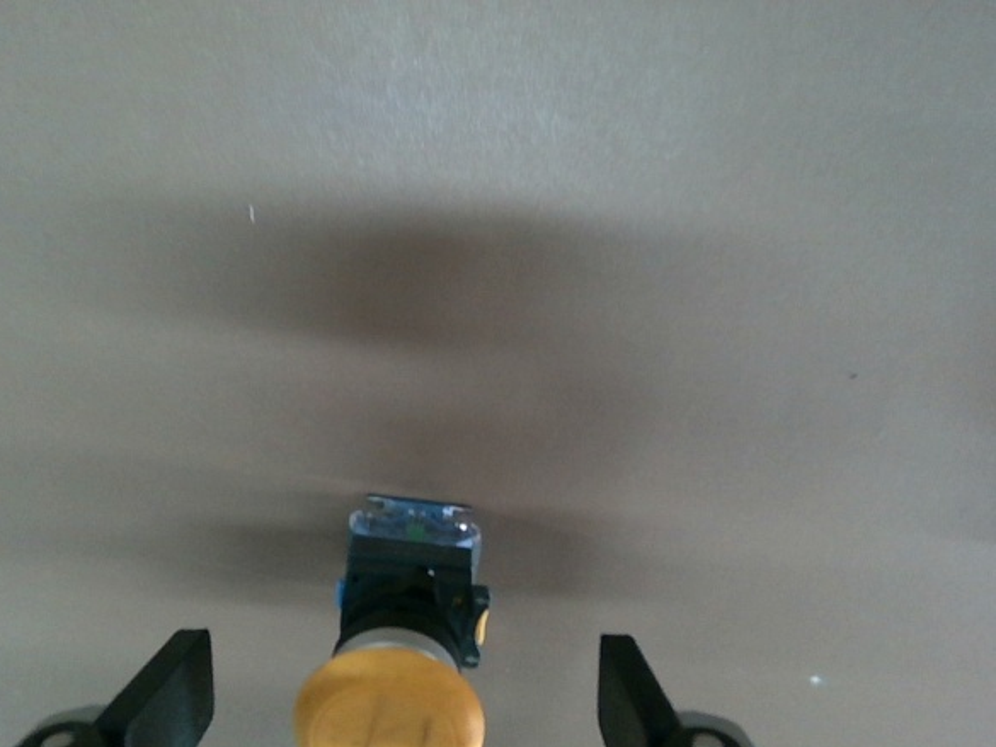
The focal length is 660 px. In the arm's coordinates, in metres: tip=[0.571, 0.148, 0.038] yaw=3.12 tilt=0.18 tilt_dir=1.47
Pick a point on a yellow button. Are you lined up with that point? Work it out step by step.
Yellow button: pixel (392, 729)
Going straight down, the gripper lands at: (412, 650)
Error right in the image ≈ -0.001 m
Error up in the image ≈ 0.008 m (measured in the arm's xy plane; from this camera angle, the point appears below the landing spot)
Image right, in the arm's axes = (cos(yaw), sin(yaw)) = (cos(3.12), sin(3.12)) = (-1.000, 0.022)
Image up, in the arm's axes = (-sin(yaw), cos(yaw)) = (-0.022, -1.000)
Move = error right · image right + error up · image up = -0.001 · (-1.000, 0.022) + 0.008 · (-0.022, -1.000) = (0.001, -0.008) m
New position = tip + move = (0.571, 0.148) + (0.001, -0.008) = (0.572, 0.140) m
Distance to move = √(0.001² + (-0.008)²) = 0.008 m
Lined up (within 0.02 m)? 0.008 < 0.02, so yes
